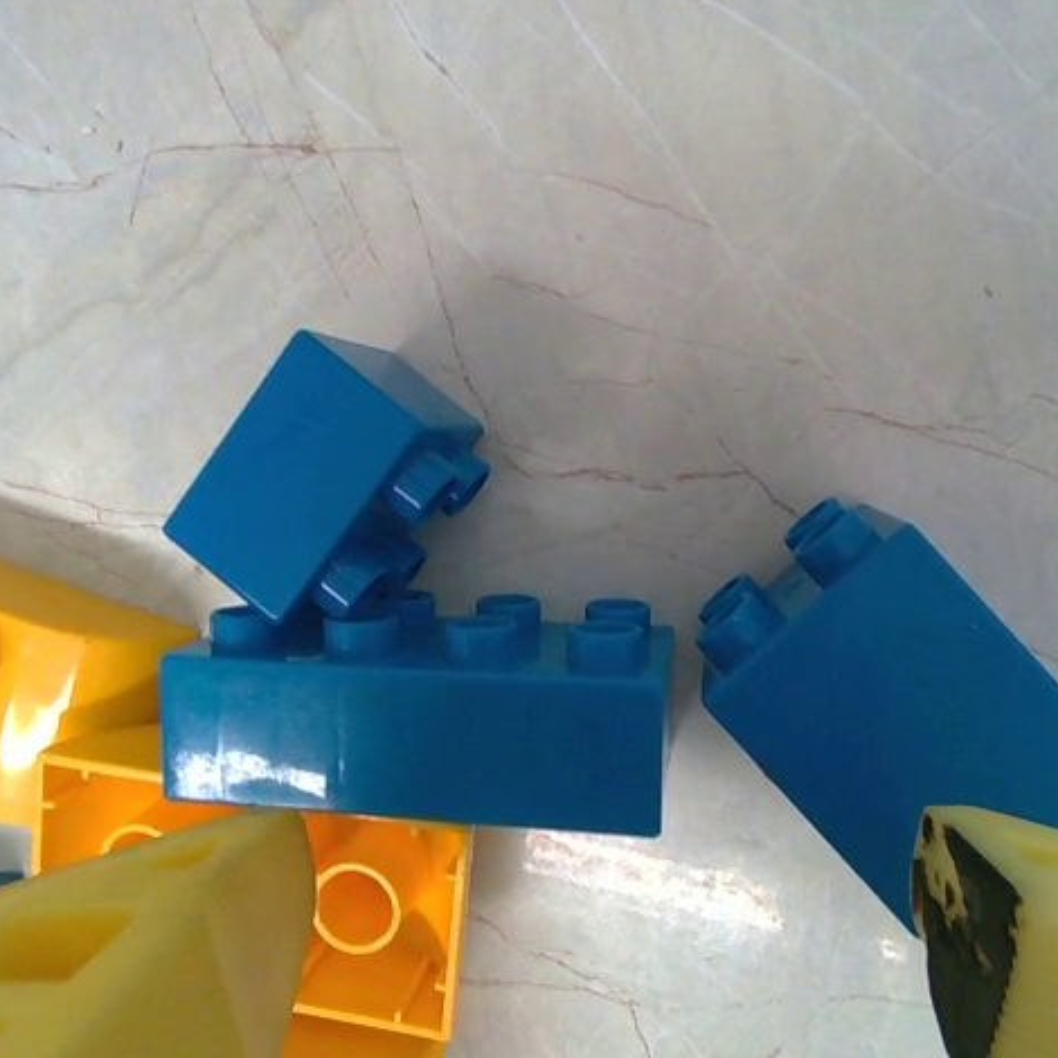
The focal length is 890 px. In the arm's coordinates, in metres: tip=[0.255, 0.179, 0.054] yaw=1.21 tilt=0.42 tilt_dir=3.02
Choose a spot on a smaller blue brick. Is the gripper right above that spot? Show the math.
Smaller blue brick: pixel (318, 485)
Going straight down, the gripper lands at: (621, 810)
Offset right in the picture: about -0.036 m
Offset up in the picture: about 0.039 m
Picture right, in the arm's axes = (cos(yaw), sin(yaw)) = (cos(1.21), sin(1.21)) = (0.353, 0.936)
Picture up, in the arm's axes = (-sin(yaw), cos(yaw)) = (-0.936, 0.353)
Move = offset right * picture right + offset up * picture up = -0.036 * (0.353, 0.936) + 0.039 * (-0.936, 0.353) = (-0.049, -0.020) m
Target = tip + move = (0.255, 0.179) + (-0.049, -0.020) = (0.206, 0.159) m
Length of the move = sqrt((-0.049)^2 + (-0.020)^2) = 0.053 m
Lined up (within 0.02 m)? 0.053 >= 0.02, so no
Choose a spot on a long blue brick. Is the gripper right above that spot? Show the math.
Long blue brick: pixel (417, 732)
Going straight down, the gripper lands at: (621, 810)
Offset right in the picture: about -0.024 m
Offset up in the picture: about 0.008 m
Picture right, in the arm's axes = (cos(yaw), sin(yaw)) = (cos(1.21), sin(1.21)) = (0.353, 0.936)
Picture up, in the arm's axes = (-sin(yaw), cos(yaw)) = (-0.936, 0.353)
Move = offset right * picture right + offset up * picture up = -0.024 * (0.353, 0.936) + 0.008 * (-0.936, 0.353) = (-0.016, -0.020) m
Target = tip + move = (0.255, 0.179) + (-0.016, -0.020) = (0.239, 0.159) m
Length of the move = sqrt((-0.016)^2 + (-0.020)^2) = 0.026 m
Lined up (within 0.02 m)? 0.026 >= 0.02, so no
